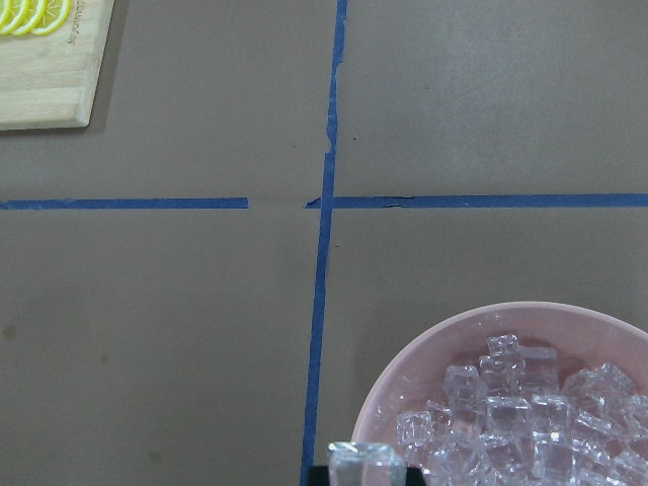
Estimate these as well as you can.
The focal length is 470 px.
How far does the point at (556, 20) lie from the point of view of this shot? Around 0.391m
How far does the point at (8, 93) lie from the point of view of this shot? Around 0.496m
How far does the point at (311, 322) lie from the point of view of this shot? Around 0.383m
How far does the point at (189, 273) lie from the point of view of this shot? Around 0.418m
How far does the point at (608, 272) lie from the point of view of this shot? Around 0.341m
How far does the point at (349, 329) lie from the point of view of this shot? Around 0.374m
